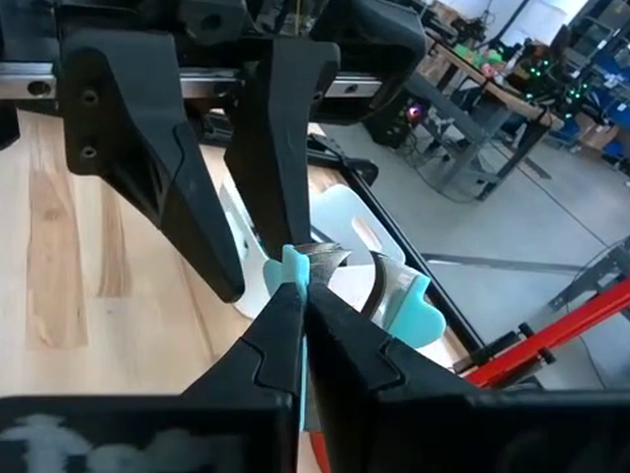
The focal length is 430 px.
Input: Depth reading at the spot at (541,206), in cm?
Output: 457.5
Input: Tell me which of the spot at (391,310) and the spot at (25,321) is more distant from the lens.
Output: spot at (25,321)
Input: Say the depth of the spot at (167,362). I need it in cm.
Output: 34.6
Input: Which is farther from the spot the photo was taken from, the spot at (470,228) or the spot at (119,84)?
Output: spot at (470,228)
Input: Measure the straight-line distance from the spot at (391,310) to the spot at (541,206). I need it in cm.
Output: 499.4
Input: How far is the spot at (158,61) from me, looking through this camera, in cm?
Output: 11.8
